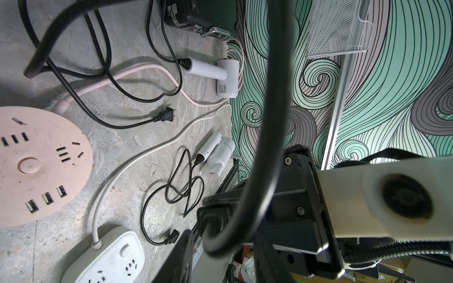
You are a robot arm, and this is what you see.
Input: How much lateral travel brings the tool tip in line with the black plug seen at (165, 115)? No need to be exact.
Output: 12 cm to the left, more or less.
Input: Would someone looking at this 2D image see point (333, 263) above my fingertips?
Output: No.
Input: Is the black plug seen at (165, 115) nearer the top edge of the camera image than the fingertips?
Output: Yes.
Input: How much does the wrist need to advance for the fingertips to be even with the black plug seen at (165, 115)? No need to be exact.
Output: It's 27 cm.
